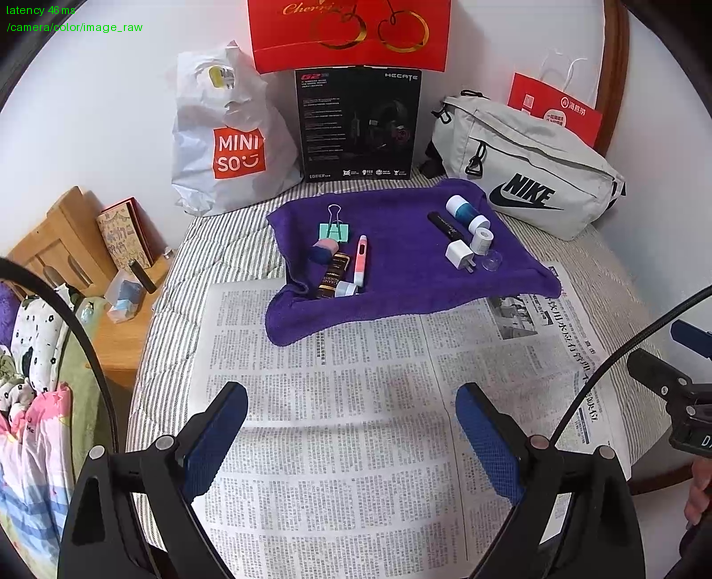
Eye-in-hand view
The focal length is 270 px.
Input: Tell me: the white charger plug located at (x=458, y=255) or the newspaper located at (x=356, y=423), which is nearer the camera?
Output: newspaper
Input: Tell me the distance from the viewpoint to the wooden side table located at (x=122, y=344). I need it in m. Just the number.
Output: 0.484
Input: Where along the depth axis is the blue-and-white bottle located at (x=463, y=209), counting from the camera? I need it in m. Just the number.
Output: 0.386
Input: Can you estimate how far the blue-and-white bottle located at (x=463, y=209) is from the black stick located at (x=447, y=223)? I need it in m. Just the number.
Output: 0.038
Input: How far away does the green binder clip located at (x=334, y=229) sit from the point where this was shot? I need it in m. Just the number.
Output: 0.378
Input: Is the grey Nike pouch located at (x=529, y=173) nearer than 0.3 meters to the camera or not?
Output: No
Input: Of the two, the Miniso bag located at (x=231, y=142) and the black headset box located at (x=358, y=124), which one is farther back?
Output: black headset box
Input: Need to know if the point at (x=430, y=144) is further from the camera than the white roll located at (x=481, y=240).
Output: Yes
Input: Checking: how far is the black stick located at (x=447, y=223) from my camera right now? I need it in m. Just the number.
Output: 0.393
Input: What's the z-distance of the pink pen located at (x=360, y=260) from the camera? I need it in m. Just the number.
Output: 0.341
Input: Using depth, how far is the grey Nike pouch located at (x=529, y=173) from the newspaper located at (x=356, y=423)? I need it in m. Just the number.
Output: 0.471
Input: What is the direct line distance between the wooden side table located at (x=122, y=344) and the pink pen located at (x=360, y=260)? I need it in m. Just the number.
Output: 0.600
